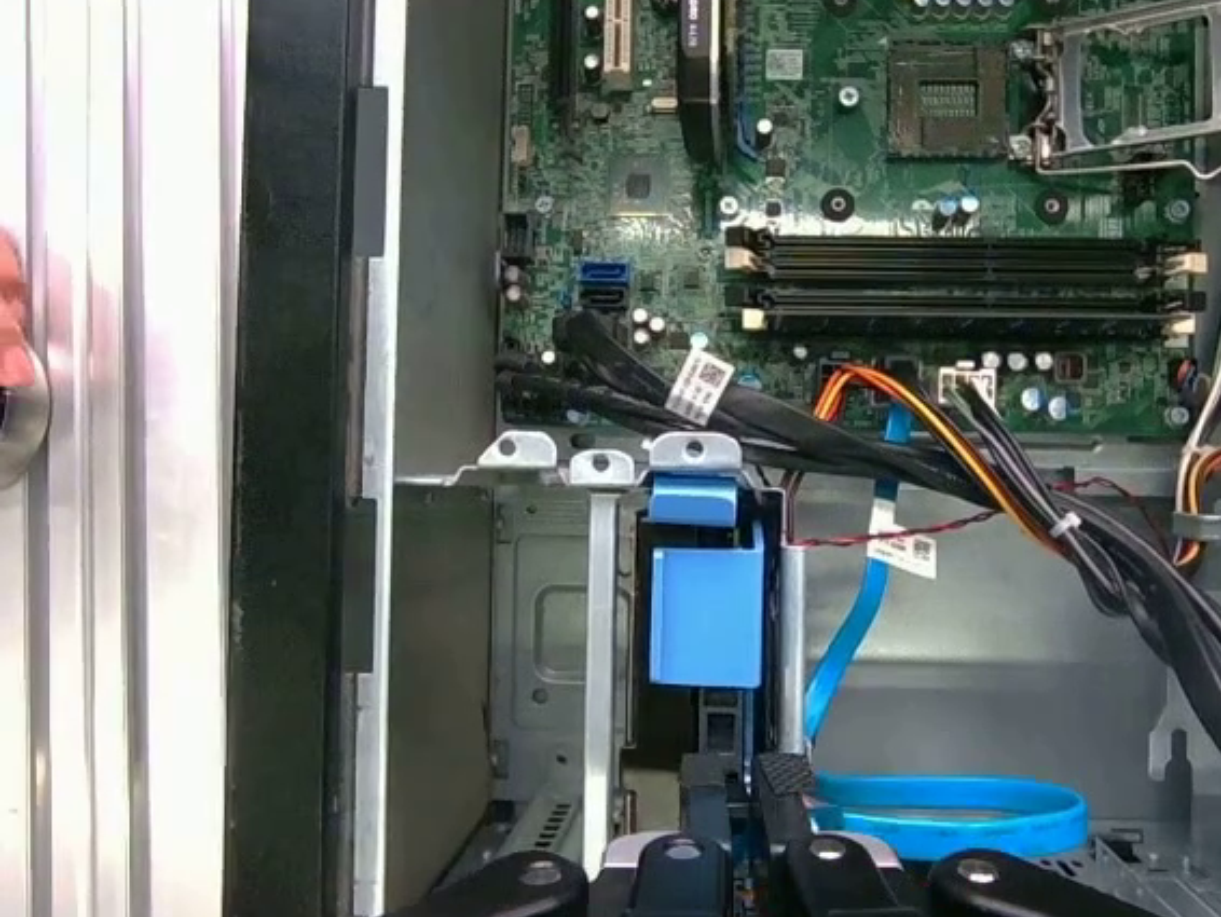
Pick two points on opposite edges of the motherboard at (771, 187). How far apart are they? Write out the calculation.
True span ≈ 24.5 cm
Edges: (505, 187), (1194, 187)
Apparent span = 1194 - 505 = 689 px
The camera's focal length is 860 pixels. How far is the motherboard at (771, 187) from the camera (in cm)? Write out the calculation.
Distance from the camera = focal length · true span / apparent span = 860 · 24.5 / 689 = 30.6 cm
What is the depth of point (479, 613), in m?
0.307
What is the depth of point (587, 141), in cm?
31.2
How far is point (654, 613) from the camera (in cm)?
16.5
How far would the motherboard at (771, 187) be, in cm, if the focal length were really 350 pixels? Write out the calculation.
Distance from the camera = focal length · true span / apparent span = 350 · 24.5 / 689 = 12.4 cm
